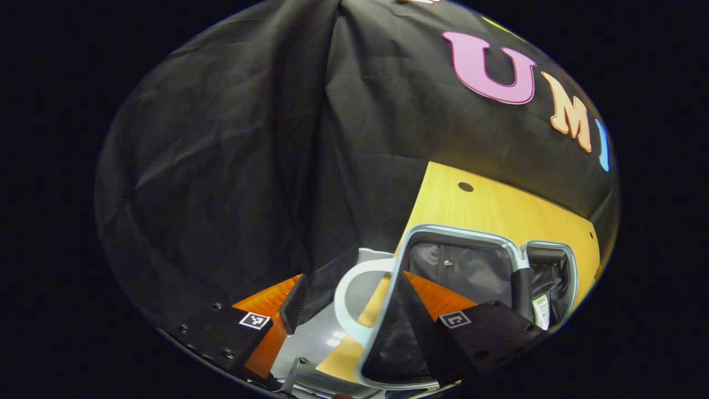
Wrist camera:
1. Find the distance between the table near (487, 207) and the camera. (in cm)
39.2
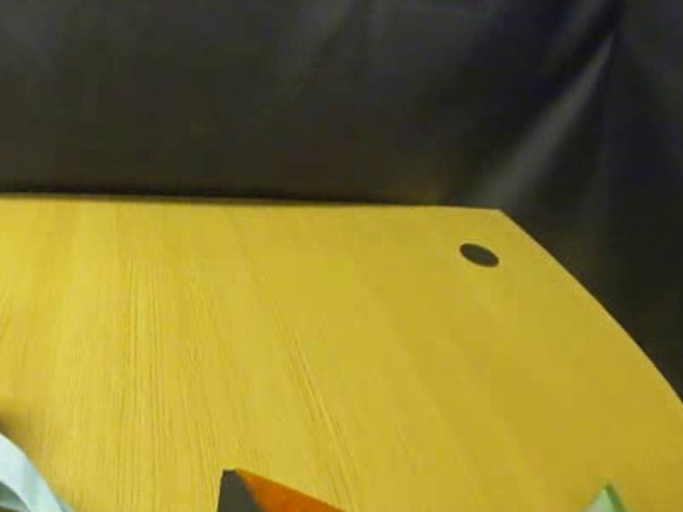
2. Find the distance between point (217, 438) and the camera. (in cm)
34.9
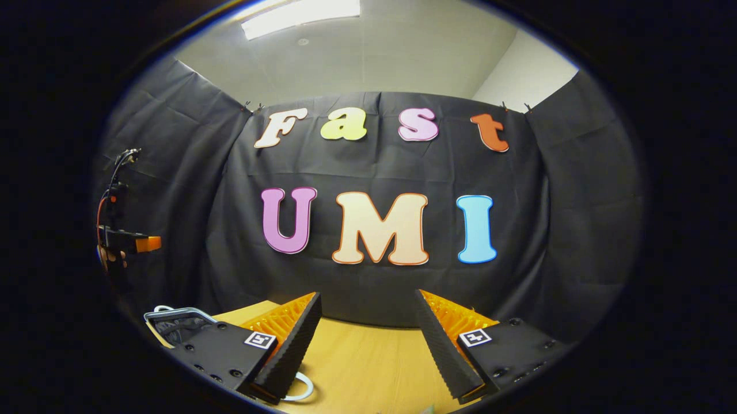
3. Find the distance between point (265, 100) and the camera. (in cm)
201.4
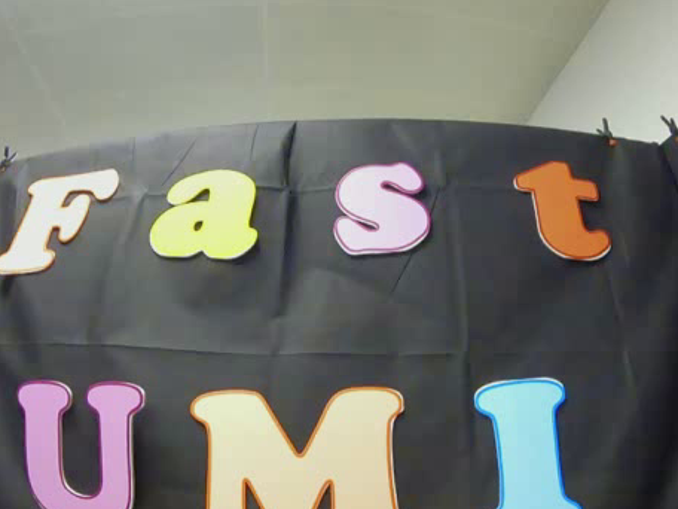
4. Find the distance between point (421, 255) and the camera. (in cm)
91.5
